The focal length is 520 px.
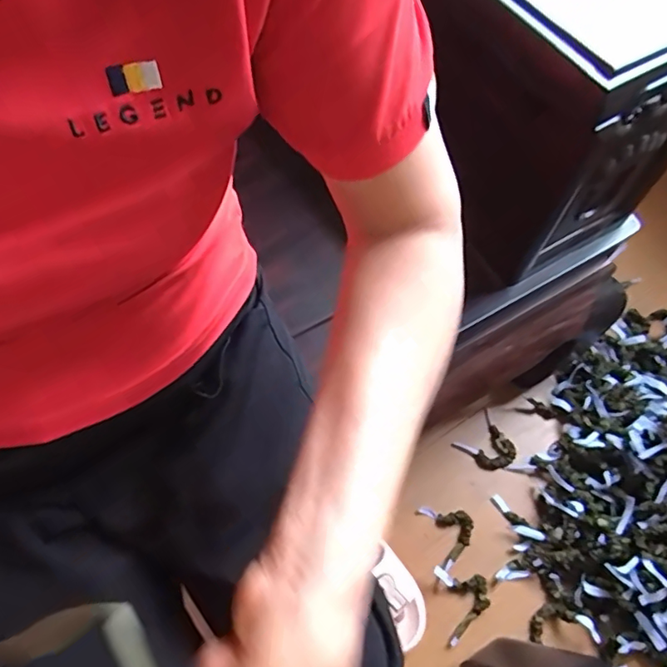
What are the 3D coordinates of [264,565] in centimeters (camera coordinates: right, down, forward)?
(-3.2, 10.8, 24.2)

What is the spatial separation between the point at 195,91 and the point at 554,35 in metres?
0.33

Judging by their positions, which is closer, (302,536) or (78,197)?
(78,197)

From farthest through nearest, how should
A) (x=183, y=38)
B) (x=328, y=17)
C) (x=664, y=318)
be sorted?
(x=664, y=318)
(x=328, y=17)
(x=183, y=38)

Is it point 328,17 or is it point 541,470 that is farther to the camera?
point 541,470

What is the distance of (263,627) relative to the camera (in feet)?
0.73

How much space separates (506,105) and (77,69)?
423 millimetres

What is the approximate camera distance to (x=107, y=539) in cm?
38.9

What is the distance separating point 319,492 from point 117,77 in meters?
0.19

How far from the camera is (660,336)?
39.72 inches

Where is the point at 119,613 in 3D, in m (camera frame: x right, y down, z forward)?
(-0.093, 0.122, 0.228)

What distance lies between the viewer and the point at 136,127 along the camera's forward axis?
7.64 inches

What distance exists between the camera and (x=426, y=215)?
291mm

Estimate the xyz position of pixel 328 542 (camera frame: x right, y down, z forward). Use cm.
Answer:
(-0.2, 9.2, 23.0)

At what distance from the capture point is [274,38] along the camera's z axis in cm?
20.6

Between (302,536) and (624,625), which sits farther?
(624,625)

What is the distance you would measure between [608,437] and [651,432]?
0.07m

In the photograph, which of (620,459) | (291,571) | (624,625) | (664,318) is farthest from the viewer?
(664,318)

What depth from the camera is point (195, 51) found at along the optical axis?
0.18 meters

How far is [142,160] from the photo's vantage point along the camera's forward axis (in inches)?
8.13

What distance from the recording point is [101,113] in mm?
184

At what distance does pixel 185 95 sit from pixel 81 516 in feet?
1.00

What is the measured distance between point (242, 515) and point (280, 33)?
32.1 cm
